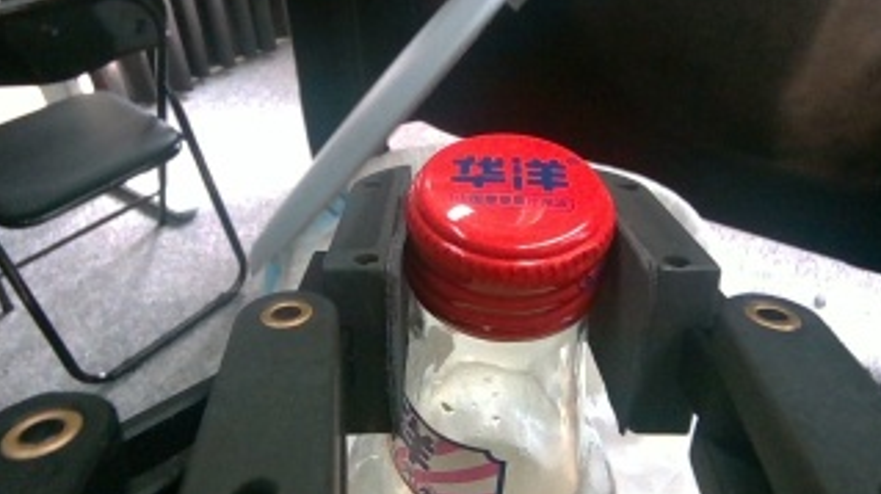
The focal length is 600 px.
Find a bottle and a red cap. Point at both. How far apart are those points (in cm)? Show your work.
Bottle: at (490, 462), depth ≈ 9.4 cm
Red cap: at (509, 205), depth ≈ 9.0 cm
Difference in the image plane ≈ 4.0 cm
Depth difference = 9.4 - 9.0 = 0.4 cm
Straight-line distance = sqrt(difference in the image plane^2 + depth difference^2) = sqrt(4.0^2 + 0.4^2) = 4.0 cm
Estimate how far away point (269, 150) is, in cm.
196.1
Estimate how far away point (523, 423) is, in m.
0.093
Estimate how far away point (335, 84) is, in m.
1.534
